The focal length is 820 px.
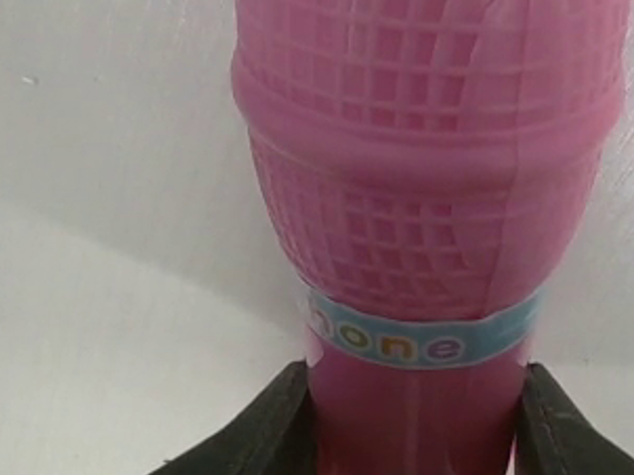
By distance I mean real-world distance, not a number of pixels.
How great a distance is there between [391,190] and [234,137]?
0.06m

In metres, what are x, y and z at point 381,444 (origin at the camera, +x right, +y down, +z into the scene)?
(0.010, 0.031, 0.121)

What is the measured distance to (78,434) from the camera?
0.634 ft

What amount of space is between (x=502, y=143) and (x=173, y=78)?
68 mm

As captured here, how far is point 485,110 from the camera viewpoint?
3.32 inches

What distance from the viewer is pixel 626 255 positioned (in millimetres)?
135

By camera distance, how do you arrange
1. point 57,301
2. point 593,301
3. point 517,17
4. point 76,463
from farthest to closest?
point 76,463 → point 57,301 → point 593,301 → point 517,17

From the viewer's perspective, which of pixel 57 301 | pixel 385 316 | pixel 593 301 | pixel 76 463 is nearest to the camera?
pixel 385 316

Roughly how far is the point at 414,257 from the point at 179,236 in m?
0.07

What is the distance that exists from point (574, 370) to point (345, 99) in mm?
89

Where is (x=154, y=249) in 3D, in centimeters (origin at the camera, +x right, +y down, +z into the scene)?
(-2.9, 0.2, 15.8)

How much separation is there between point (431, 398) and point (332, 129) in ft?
0.15

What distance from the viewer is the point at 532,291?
4.15 inches

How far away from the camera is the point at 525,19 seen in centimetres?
8.0

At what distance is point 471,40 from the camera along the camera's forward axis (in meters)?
0.08

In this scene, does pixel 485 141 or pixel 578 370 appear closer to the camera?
pixel 485 141

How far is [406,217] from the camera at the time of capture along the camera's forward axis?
0.302ft

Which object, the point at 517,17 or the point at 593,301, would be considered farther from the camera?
the point at 593,301

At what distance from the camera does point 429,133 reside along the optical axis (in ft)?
0.28

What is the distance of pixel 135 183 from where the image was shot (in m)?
0.15

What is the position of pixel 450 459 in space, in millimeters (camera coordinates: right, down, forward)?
(20, 34, 122)

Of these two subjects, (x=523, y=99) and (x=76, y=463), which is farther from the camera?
(x=76, y=463)

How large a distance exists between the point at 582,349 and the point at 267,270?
60 mm
